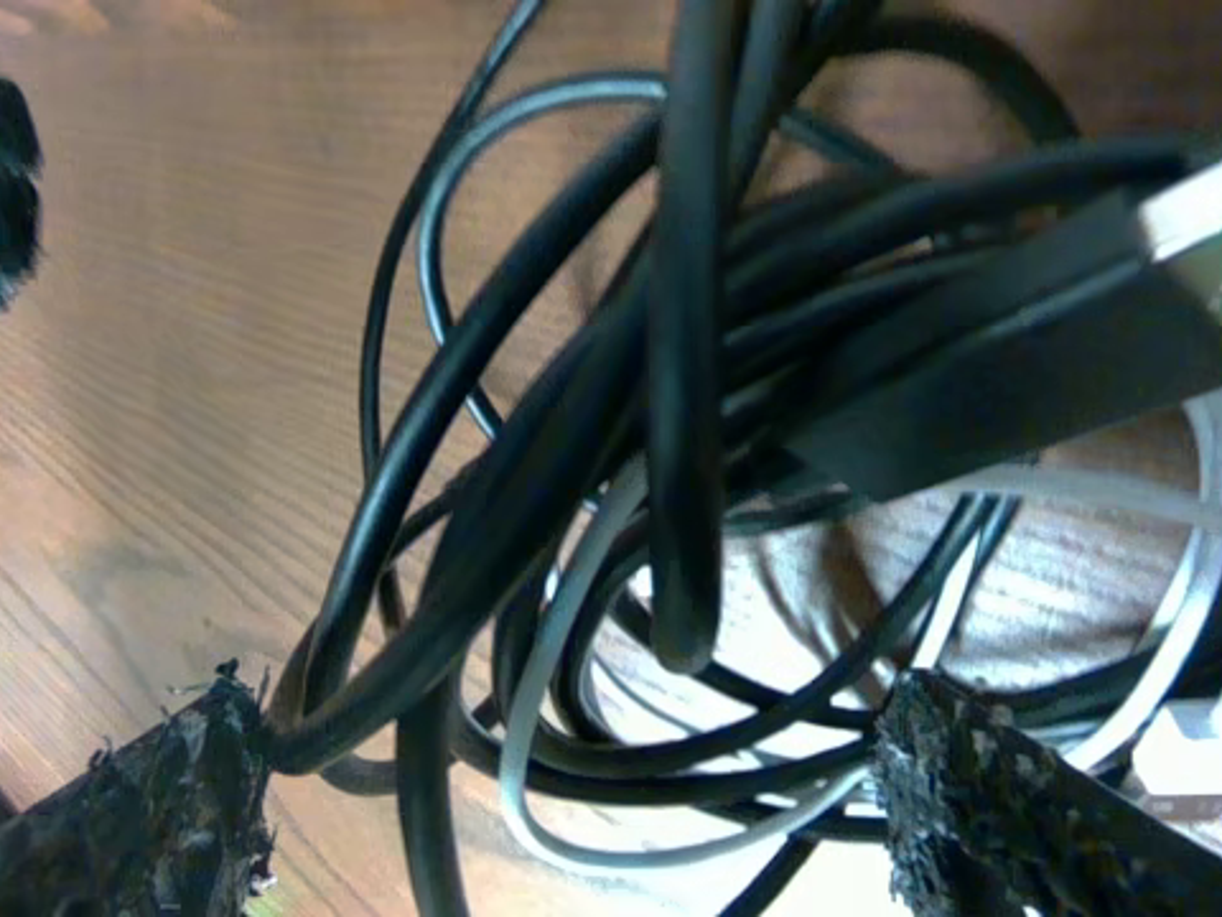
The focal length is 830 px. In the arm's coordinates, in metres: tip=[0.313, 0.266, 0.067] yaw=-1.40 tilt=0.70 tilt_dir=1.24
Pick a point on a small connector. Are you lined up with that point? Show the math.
Small connector: pixel (1205, 767)
Where the gripper would land if lowered vertically: (801, 603)
Offset right in the image: about 0.061 m
Offset up in the image: about -0.010 m
Image right, in the arm's axes = (cos(yaw), sin(yaw)) = (cos(-1.40), sin(-1.40)) = (0.170, -0.985)
Image up, in the arm's axes = (-sin(yaw), cos(yaw)) = (0.985, 0.170)
Move = offset right * image right + offset up * image up = 0.061 * (0.170, -0.985) + (-0.010) * (0.985, 0.170) = (0.001, -0.062) m
Target = tip + move = (0.313, 0.266) + (0.001, -0.062) = (0.314, 0.204) m
Distance to move = sqrt(0.001^2 + (-0.062)^2) = 0.062 m
Lined up (within 0.02 m)? 0.062 >= 0.02, so no
